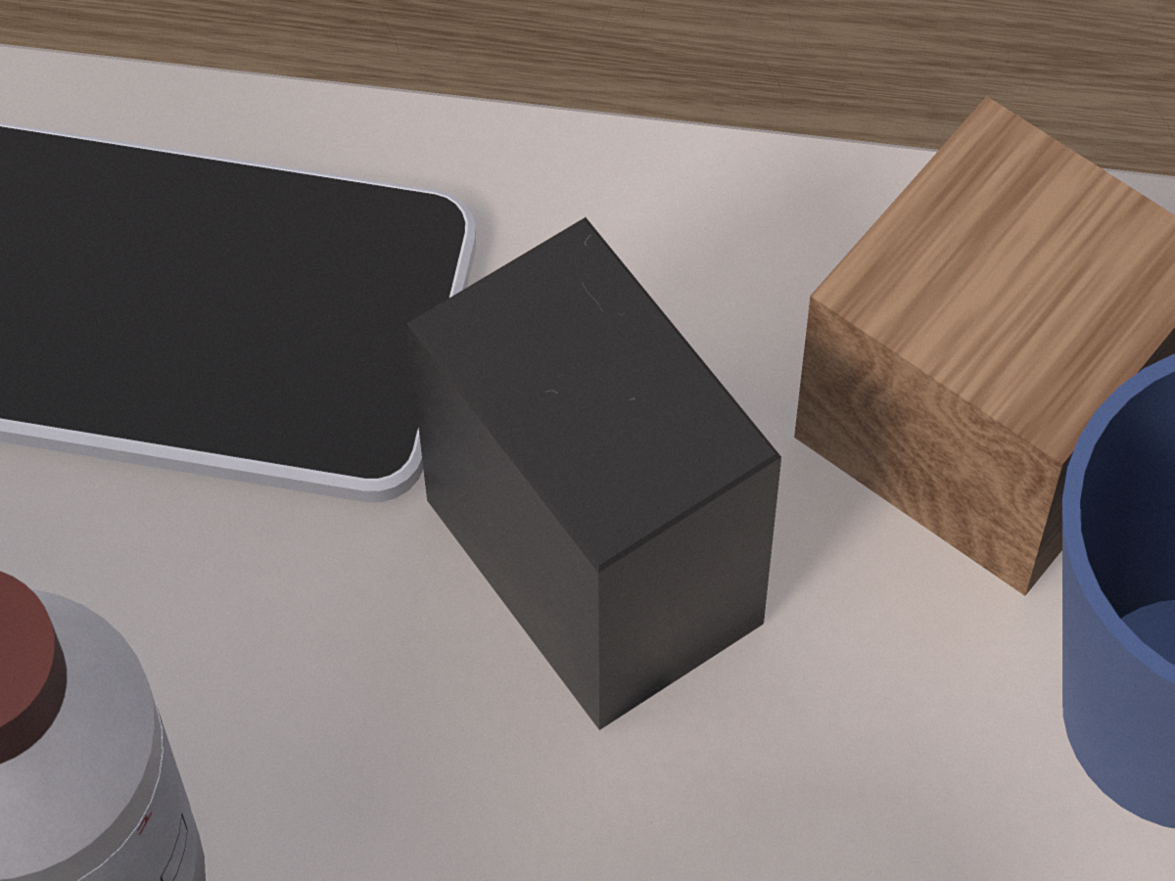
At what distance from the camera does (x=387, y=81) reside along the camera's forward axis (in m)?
1.462

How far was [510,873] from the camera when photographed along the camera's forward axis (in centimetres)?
58.8

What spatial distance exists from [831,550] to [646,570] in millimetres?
79

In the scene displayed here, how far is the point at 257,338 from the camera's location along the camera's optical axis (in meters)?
0.633

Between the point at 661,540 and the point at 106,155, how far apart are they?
177 mm

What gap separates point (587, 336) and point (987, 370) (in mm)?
75

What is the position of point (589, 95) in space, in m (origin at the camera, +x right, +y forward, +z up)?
(0.001, 1.457, 0.162)

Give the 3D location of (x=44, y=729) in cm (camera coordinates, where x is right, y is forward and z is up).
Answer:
(-8.7, 49.8, -4.6)

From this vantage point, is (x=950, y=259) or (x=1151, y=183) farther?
(x=1151, y=183)

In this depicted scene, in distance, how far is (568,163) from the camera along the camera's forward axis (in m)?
0.661

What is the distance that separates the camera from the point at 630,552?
53.9 cm

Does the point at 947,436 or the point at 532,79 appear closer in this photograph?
the point at 947,436

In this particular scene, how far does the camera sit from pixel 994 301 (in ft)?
1.900

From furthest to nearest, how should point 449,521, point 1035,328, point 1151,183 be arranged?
point 1151,183 > point 449,521 > point 1035,328

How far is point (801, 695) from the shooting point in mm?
604

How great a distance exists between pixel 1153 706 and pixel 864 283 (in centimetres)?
10.1

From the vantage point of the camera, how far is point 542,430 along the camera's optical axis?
549 mm
